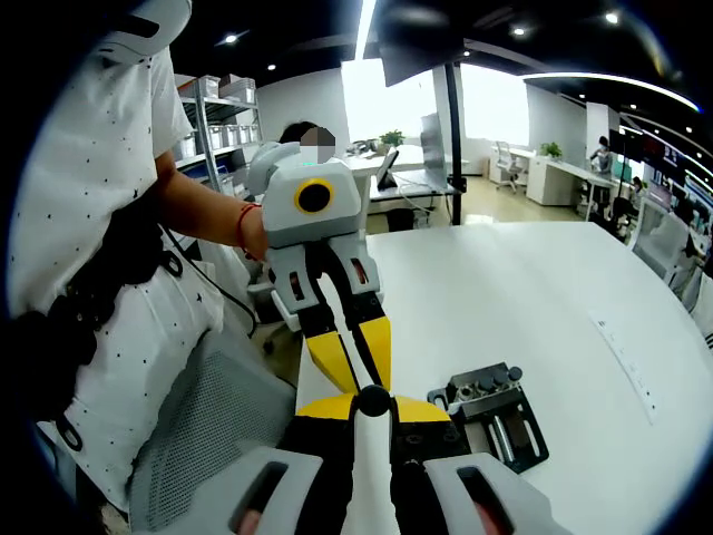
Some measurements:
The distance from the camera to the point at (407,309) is 43 cm.
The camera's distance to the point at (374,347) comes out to 14 cm.
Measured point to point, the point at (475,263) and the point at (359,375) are 38 cm apart.
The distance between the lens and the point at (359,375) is 33 cm.
